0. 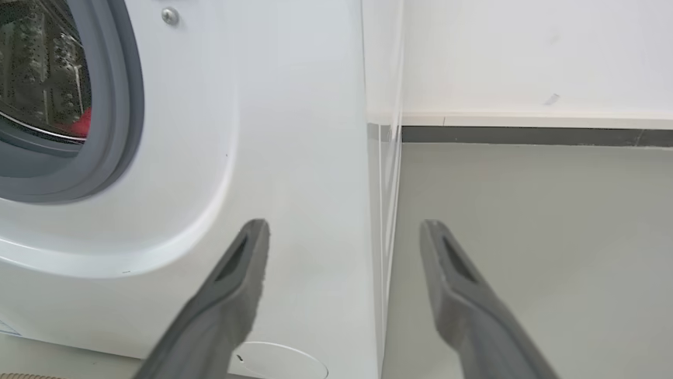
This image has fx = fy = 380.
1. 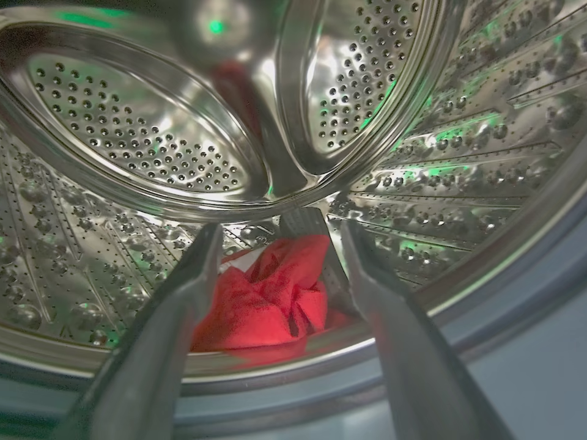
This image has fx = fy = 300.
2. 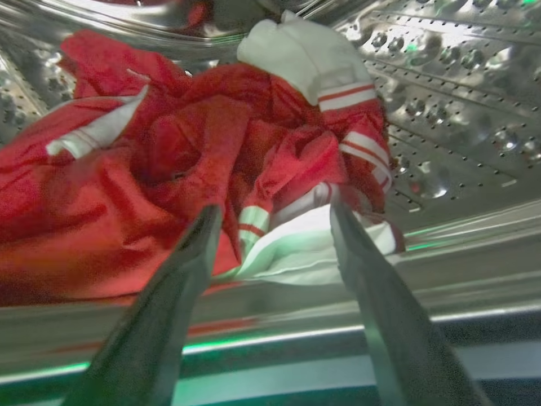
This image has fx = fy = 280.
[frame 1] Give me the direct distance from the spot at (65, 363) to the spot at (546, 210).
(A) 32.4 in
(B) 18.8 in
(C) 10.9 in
C
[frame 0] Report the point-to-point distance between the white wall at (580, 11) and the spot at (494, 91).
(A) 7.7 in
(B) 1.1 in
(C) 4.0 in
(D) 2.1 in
A
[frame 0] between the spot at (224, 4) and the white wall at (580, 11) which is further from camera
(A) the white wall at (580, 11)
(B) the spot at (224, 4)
A
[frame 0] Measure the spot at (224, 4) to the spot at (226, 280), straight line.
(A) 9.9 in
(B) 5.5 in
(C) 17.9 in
B
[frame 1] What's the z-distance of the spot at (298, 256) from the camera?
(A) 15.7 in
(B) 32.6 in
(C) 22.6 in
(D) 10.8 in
D
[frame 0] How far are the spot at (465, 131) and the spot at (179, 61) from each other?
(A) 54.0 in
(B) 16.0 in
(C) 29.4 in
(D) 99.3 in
C
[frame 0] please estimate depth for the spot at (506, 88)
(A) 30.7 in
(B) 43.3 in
A
